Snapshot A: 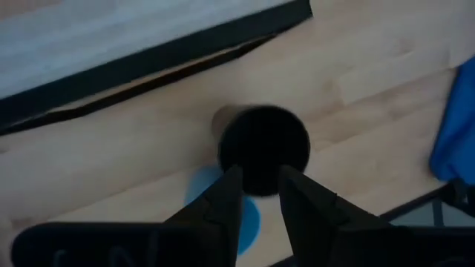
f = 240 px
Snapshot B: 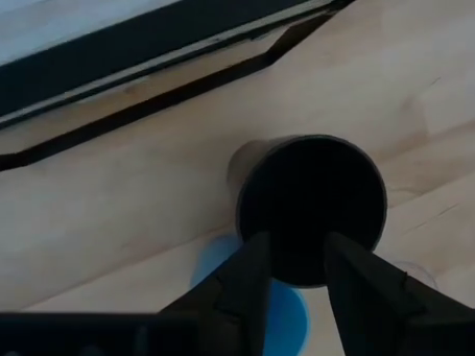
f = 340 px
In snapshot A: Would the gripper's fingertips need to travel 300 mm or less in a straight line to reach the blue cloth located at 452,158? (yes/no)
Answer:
No
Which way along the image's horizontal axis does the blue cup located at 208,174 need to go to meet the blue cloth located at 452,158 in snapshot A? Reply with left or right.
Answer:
Right
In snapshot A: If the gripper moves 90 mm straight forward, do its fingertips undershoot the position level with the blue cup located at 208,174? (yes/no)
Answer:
Yes
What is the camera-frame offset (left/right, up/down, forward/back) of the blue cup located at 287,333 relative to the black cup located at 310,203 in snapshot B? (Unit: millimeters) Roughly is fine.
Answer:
16 mm left, 82 mm down, 14 mm back
